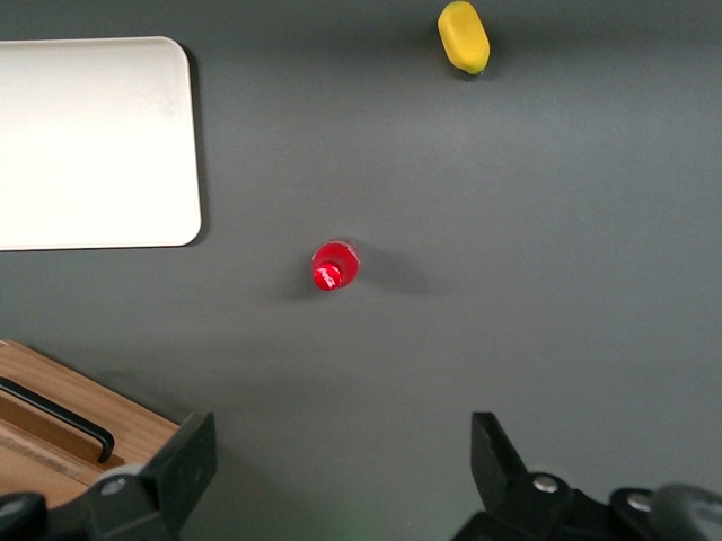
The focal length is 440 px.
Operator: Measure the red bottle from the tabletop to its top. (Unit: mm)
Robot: 176 mm
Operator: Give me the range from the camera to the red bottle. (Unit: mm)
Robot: 436 mm
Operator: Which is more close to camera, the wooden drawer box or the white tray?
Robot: the wooden drawer box
